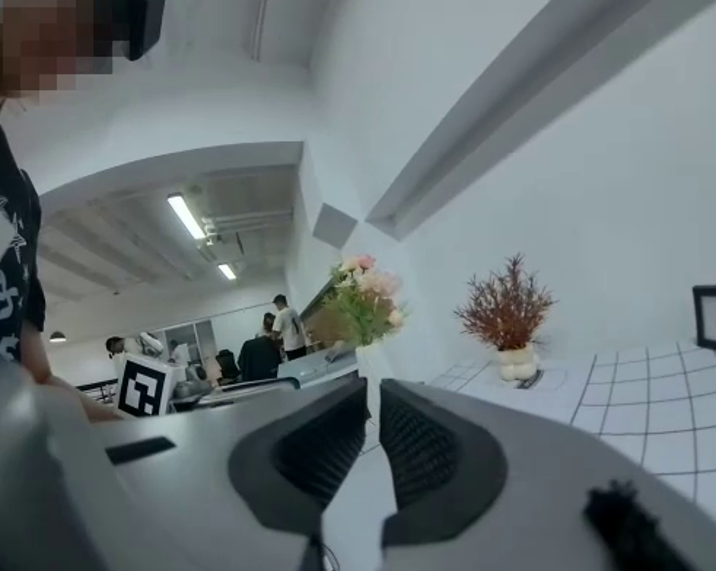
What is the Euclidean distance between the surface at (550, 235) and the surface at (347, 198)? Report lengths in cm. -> 93
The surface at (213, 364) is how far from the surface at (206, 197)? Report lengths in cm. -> 390
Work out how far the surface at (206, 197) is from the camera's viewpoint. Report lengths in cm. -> 261
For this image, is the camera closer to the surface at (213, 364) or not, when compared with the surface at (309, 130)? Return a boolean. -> False
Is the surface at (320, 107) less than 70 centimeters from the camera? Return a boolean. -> False
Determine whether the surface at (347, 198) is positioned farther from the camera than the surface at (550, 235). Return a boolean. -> True
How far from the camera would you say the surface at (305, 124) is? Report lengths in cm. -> 126
